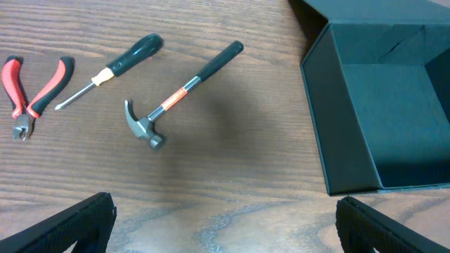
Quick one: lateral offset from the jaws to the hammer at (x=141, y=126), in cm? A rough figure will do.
left by 9
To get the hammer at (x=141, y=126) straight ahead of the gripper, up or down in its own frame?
down
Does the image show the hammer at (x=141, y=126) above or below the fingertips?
above
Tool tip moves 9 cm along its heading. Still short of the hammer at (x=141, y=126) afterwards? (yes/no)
yes
